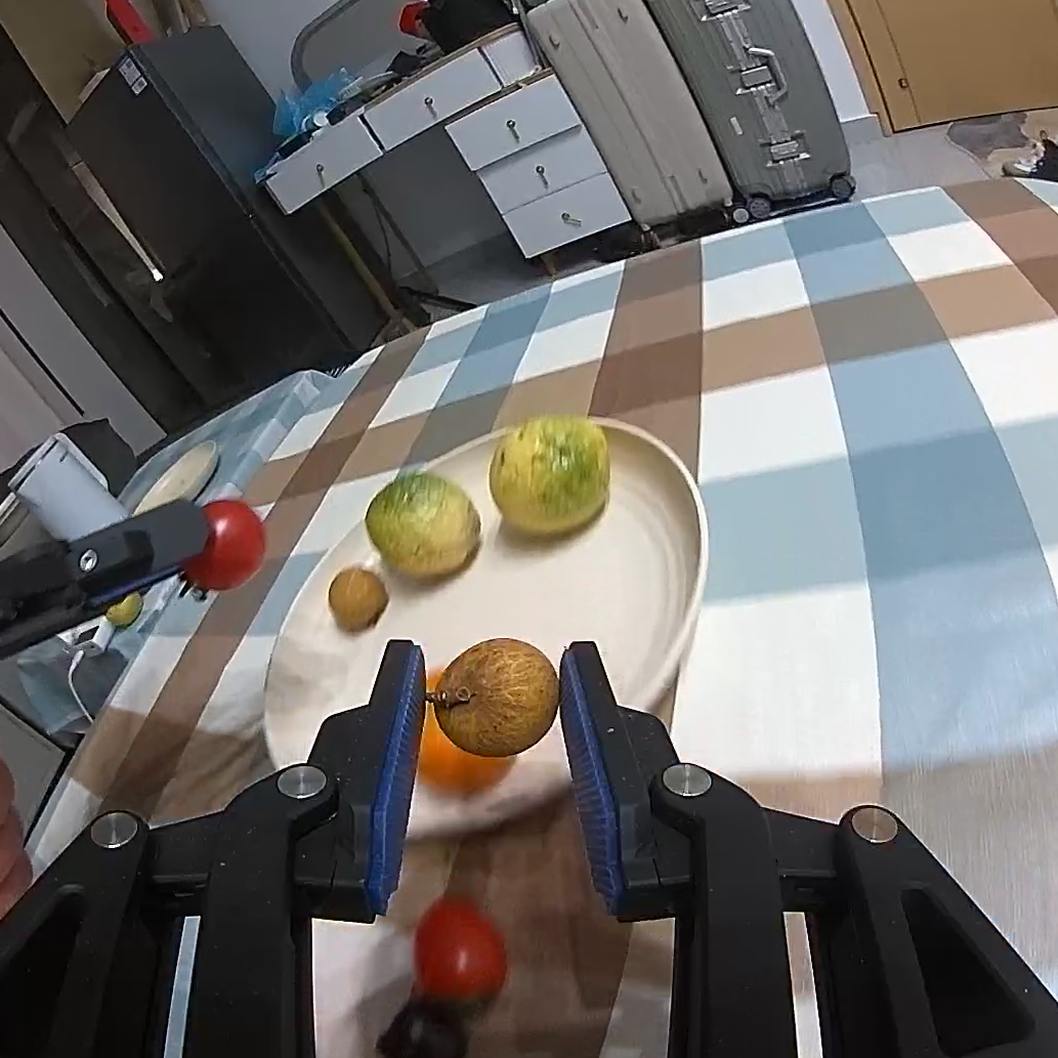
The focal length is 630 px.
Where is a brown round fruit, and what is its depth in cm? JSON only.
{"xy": [497, 690], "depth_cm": 12.0}
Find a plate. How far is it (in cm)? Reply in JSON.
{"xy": [622, 585], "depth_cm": 23.3}
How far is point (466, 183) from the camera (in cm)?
207.4
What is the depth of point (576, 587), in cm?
24.6
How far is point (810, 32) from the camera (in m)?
1.368
